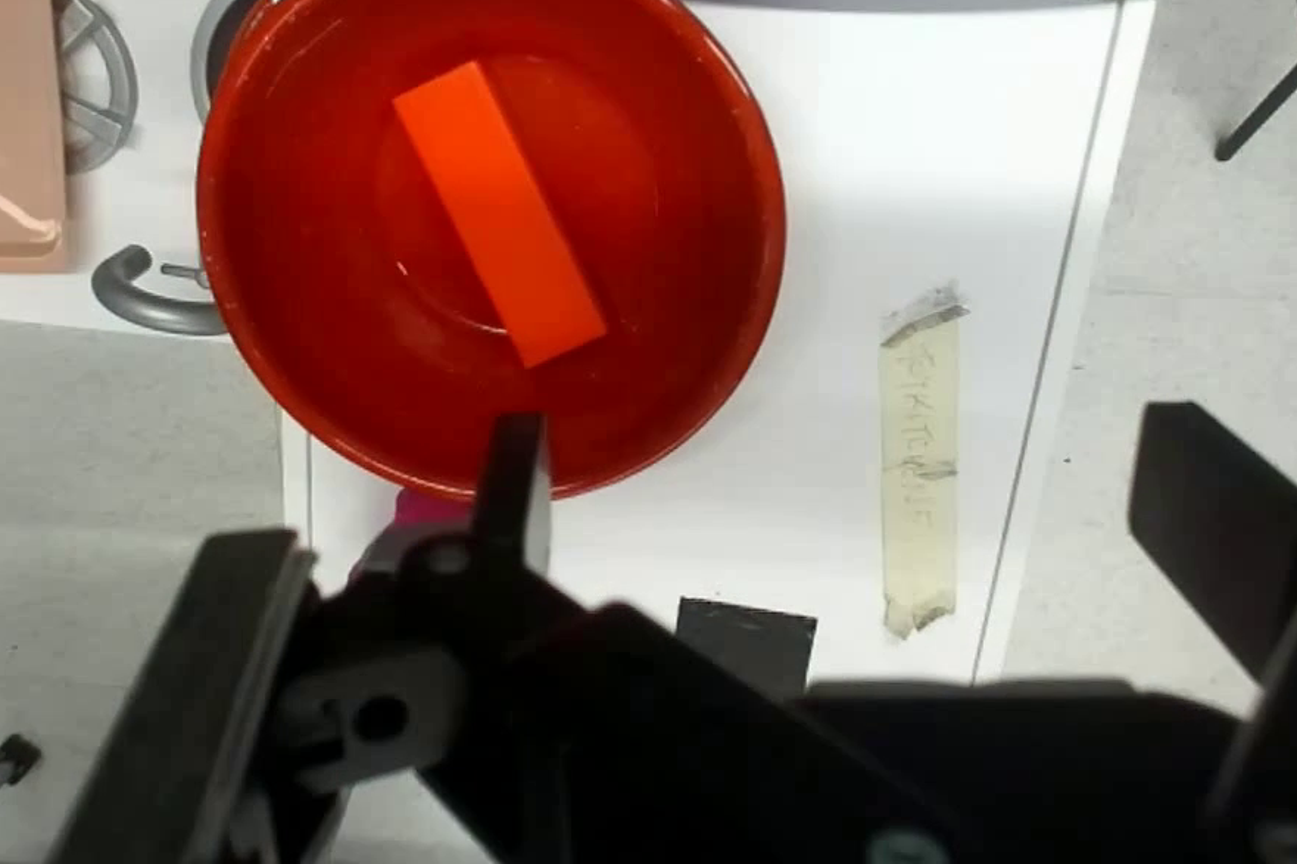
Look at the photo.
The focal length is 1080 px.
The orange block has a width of 2.8 cm.
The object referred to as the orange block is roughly 8.9 cm long.
